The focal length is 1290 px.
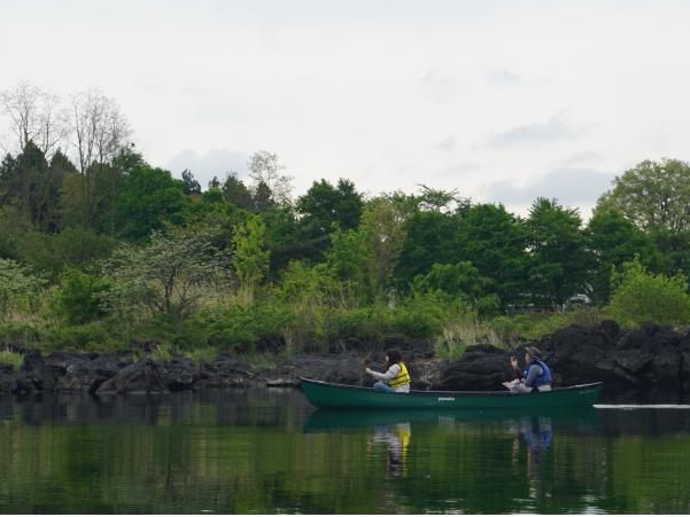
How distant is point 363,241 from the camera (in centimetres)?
6918

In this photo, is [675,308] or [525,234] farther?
[525,234]

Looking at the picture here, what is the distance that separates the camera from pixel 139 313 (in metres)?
50.3

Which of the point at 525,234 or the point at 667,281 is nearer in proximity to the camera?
the point at 667,281

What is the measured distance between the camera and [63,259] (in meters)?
63.1

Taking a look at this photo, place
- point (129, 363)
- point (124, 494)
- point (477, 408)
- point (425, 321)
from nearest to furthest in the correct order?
point (124, 494) < point (477, 408) < point (129, 363) < point (425, 321)

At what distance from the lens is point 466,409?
3433 cm

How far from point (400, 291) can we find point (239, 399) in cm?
3254

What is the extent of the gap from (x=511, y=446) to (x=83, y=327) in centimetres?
2680

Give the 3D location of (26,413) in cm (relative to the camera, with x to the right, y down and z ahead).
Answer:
(-816, 398, 3328)

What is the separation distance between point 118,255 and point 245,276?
30.7 feet

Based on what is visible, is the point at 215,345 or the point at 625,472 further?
the point at 215,345

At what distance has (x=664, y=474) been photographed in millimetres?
20714

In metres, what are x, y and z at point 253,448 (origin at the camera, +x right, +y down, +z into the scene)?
(-1.74, 3.61, 24.53)

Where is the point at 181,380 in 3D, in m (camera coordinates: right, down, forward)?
(-5.34, 3.99, 42.44)

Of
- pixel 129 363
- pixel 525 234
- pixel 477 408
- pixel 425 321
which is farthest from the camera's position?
pixel 525 234

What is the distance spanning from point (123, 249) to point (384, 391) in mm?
27410

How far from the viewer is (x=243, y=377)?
4483cm

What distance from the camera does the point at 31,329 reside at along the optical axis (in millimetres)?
48902

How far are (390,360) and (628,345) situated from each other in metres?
14.0

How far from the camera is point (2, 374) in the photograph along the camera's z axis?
41.6m

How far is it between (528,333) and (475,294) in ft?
46.9

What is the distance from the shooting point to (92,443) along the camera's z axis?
25.5 metres
